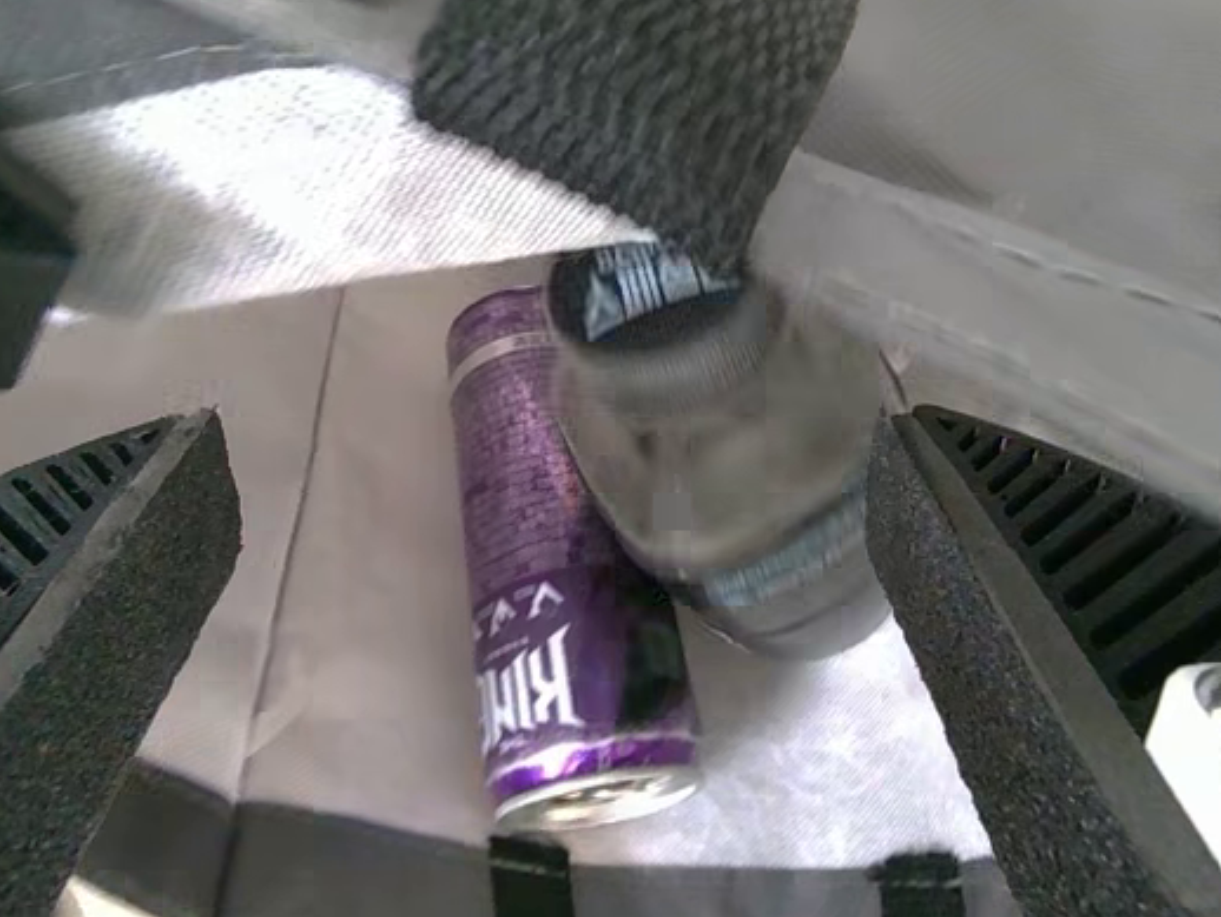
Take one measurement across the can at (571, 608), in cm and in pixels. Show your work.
Actual span: about 15.9 cm
Endpoints: (526, 288), (602, 822)
Span in the image = sqrt((602 - 526)^2 + (822 - 288)^2) = 539 px
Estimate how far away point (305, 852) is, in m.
0.213
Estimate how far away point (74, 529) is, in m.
0.088
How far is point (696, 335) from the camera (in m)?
0.173
